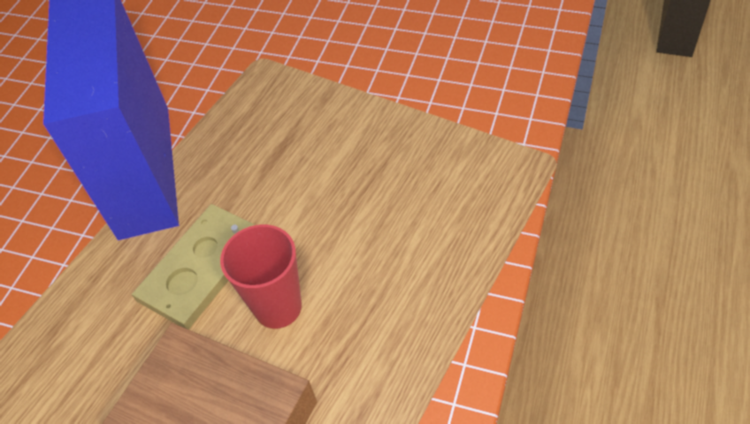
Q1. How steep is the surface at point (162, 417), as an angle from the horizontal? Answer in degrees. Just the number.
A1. 0

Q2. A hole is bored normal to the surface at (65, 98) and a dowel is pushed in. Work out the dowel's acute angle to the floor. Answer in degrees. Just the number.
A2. 90

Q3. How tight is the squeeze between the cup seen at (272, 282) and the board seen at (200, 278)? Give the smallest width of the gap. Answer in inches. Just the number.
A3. 1.6

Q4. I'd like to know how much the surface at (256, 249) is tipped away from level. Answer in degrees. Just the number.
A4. 84

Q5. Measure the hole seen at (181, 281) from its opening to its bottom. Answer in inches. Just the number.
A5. 0.3

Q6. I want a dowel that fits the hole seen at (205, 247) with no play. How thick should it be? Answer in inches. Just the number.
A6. 1.1

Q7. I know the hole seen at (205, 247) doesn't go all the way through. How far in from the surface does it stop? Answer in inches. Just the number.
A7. 0.3

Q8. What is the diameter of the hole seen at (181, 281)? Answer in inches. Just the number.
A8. 1.3

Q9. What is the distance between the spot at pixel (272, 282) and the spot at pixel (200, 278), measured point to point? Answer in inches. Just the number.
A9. 5.7

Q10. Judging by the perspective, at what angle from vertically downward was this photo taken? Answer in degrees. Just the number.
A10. 37

